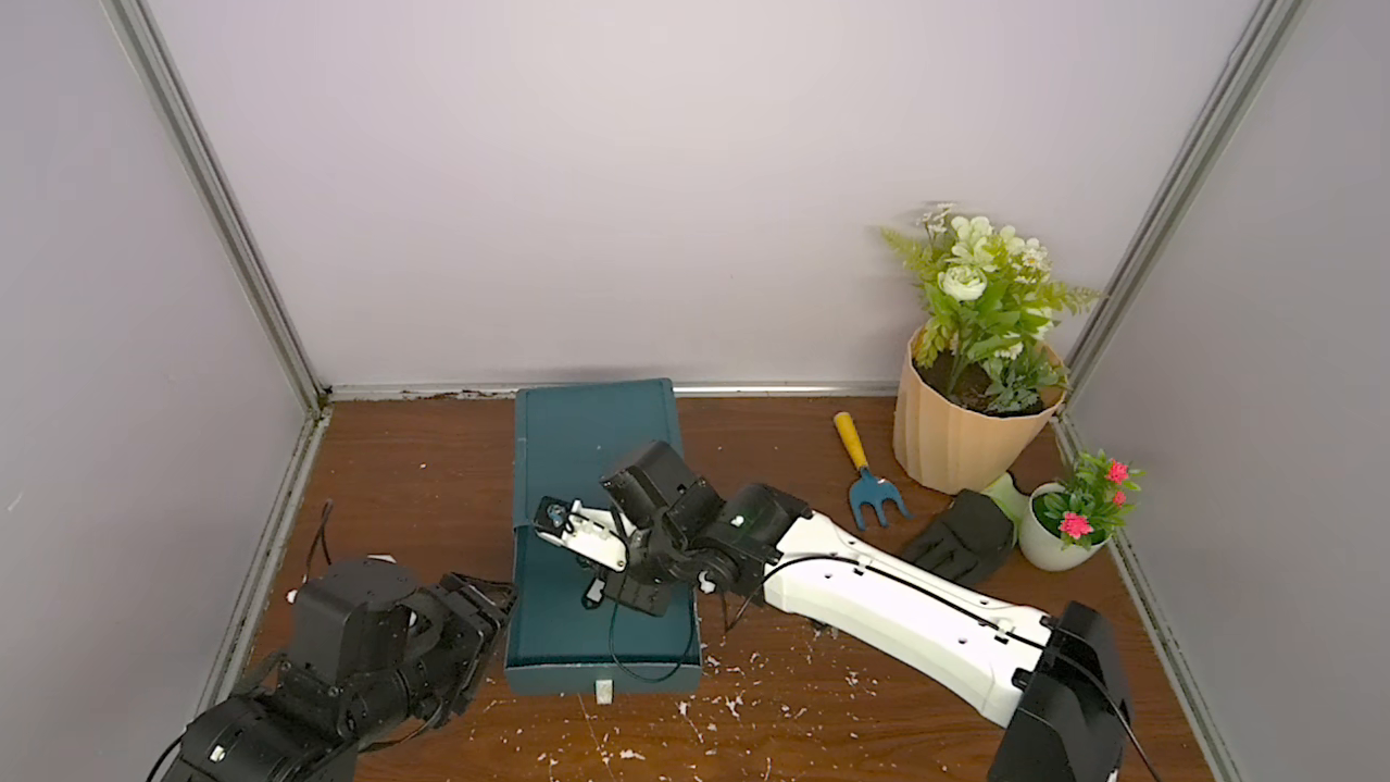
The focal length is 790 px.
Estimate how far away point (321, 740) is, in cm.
45.6
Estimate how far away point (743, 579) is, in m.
0.58
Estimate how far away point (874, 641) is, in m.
0.54
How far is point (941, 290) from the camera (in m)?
0.93
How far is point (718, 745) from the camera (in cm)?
88.4
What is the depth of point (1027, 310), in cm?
91.6
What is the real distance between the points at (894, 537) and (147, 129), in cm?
103.5
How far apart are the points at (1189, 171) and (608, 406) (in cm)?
75.3
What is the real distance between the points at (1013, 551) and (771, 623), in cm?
34.5
